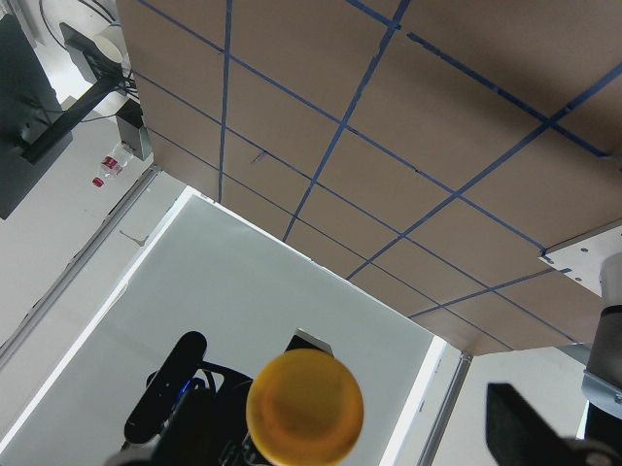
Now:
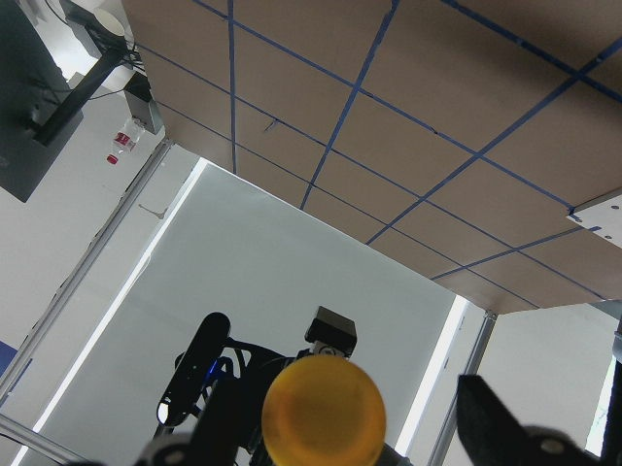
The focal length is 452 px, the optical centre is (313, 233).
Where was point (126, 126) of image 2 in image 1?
[115, 151]
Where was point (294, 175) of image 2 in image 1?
[279, 207]
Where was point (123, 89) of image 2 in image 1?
[115, 114]
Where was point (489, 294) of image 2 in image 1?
[465, 334]
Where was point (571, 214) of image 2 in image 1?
[544, 255]
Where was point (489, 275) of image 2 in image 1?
[465, 314]
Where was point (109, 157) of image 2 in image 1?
[95, 180]
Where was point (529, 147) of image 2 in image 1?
[504, 188]
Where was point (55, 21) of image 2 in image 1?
[54, 46]
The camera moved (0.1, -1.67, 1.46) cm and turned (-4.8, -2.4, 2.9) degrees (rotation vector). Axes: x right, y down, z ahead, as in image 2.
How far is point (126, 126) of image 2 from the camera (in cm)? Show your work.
In image 1: (115, 151)
Lens distortion: small
With the camera's turn undone = (115, 151) rotated by (4.8, 2.4, -2.9) degrees = (129, 123)
Shift in x = 129 - 126 = 3 px, too small to triangulate
Depth by eye ≈ 143.5 cm
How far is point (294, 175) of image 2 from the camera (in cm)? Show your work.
In image 1: (279, 207)
Lens distortion: small
With the camera's turn undone = (279, 207) rotated by (4.8, 2.4, -2.9) degrees = (296, 170)
Shift in y = 170 - 175 = -5 px, too small to triangulate
Depth by eye ≈ 122.5 cm
